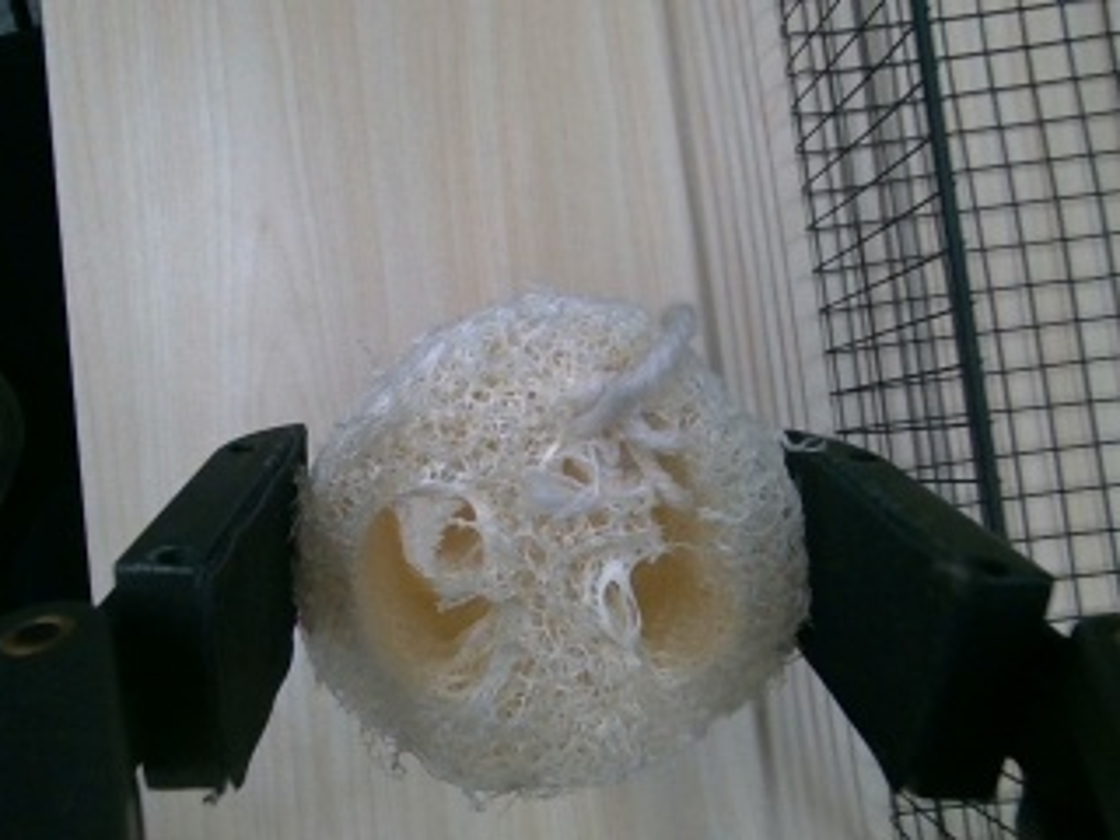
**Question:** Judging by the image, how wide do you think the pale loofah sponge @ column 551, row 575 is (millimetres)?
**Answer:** 51 mm

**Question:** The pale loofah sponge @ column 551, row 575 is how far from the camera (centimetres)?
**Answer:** 7.5 cm

